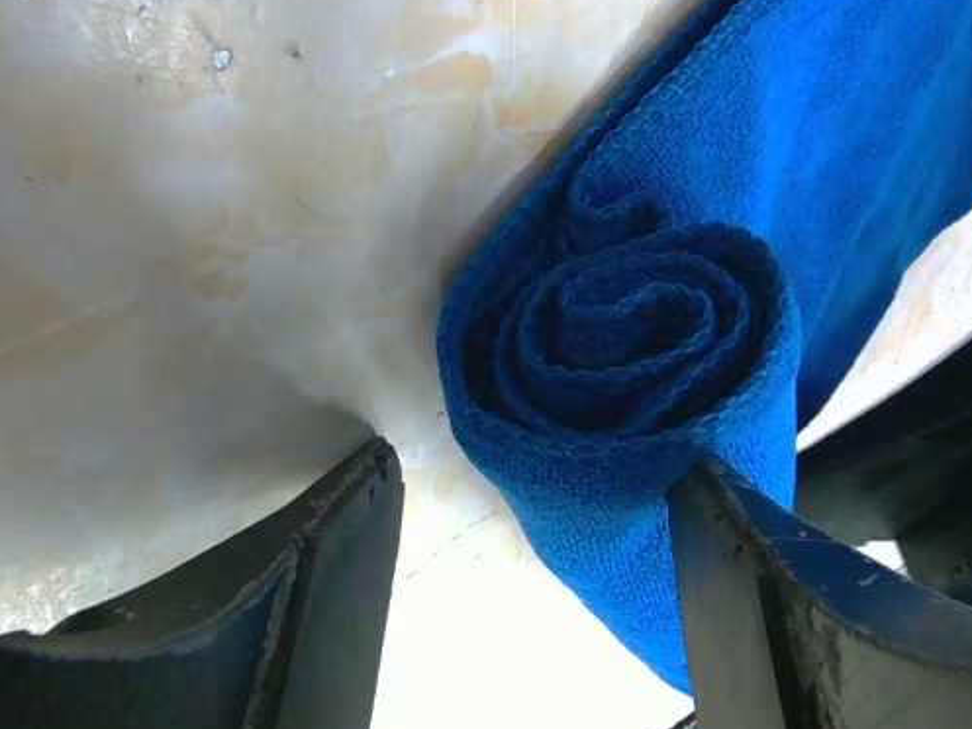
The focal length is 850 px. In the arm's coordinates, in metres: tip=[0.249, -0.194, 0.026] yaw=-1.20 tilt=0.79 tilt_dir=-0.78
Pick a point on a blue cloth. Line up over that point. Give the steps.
Blue cloth: pixel (669, 298)
Spot straight below the gripper: (529, 458)
Error right in the picture ≈ 0.020 m
Error up in the picture ≈ 0.030 m
Picture right, in the arm's axes = (cos(yaw), sin(yaw)) = (cos(-1.20), sin(-1.20)) = (0.362, -0.932)
Picture up, in the arm's axes = (-sin(yaw), cos(yaw)) = (0.932, 0.362)
Move = error right · picture right + error up · picture up = 0.020 · (0.362, -0.932) + 0.030 · (0.932, 0.362) = (0.035, -0.008) m
Target = tip + move = (0.249, -0.194) + (0.035, -0.008) = (0.284, -0.202) m
Length of the move = √(0.035² + (-0.008)²) = 0.036 m
Lined up already (within 0.02 m)? 0.036 ≥ 0.02, so no
